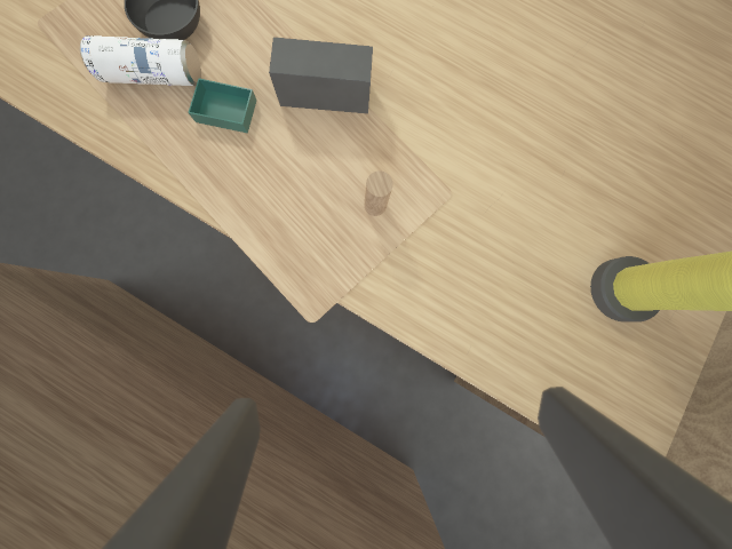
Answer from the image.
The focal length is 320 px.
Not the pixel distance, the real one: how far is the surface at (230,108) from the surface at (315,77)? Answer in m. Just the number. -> 0.143
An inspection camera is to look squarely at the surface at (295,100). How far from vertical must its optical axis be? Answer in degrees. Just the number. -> 90
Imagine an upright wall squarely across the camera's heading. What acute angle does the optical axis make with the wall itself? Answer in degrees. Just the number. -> 8
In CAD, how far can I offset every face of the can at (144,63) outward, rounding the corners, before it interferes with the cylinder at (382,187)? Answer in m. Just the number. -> 0.287
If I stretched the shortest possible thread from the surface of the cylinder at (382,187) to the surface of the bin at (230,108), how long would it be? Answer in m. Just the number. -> 0.195
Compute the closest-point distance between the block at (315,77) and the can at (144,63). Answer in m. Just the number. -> 0.116
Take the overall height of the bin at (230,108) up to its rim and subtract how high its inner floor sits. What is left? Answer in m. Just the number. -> 0.020
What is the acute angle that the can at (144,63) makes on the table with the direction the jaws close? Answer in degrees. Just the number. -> 2
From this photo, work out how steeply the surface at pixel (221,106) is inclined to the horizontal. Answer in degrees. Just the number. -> 0
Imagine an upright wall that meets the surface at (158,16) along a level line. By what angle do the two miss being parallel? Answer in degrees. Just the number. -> 90
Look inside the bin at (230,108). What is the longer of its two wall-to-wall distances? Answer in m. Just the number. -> 0.072
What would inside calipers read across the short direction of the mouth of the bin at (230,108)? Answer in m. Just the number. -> 0.050
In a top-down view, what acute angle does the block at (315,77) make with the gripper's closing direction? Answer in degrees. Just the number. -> 6
